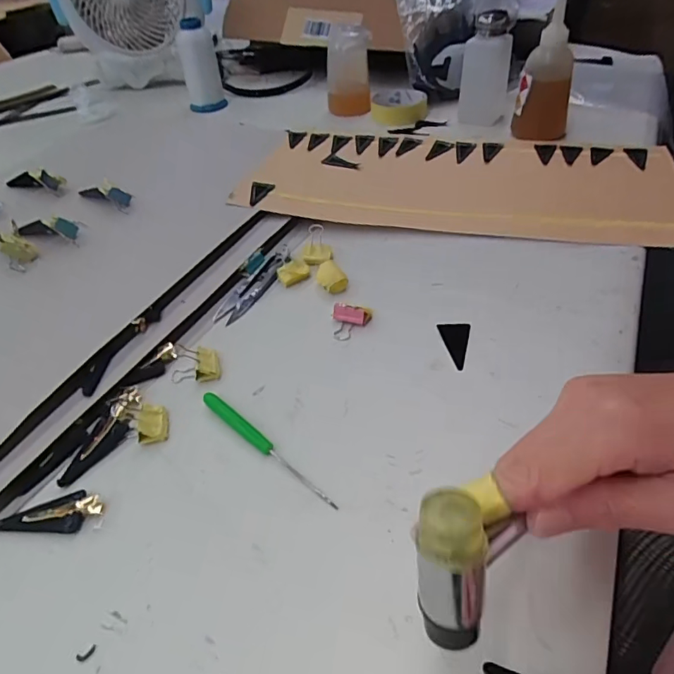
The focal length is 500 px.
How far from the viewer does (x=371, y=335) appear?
38.2cm

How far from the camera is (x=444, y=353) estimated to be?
14.20 inches

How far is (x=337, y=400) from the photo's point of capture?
13.19 inches

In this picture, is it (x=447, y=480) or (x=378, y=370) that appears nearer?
(x=447, y=480)

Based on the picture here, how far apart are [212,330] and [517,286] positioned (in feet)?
0.83

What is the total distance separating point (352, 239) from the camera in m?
0.48

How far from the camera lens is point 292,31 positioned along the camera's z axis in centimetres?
81.5

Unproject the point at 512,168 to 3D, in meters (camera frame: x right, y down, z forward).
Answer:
(0.202, -0.193, 0.574)

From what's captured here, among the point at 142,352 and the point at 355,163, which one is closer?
the point at 142,352

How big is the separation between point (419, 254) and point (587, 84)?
565 mm

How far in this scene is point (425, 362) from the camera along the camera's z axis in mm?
356

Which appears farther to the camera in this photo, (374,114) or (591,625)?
(374,114)

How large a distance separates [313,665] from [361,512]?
0.252 ft

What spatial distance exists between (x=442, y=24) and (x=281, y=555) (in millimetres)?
788

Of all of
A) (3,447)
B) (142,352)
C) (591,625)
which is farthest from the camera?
(142,352)

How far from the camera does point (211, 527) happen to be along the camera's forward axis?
27.5cm

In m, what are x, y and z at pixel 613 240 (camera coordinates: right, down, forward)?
(0.249, -0.088, 0.451)

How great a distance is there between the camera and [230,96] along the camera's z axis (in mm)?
826

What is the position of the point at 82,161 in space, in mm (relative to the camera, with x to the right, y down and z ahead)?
(-420, -289, 822)

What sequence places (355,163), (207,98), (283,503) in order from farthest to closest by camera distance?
(207,98), (355,163), (283,503)

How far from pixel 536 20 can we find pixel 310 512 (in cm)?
97.2

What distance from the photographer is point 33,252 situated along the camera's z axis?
1.487 feet

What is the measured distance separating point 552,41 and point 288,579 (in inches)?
24.54
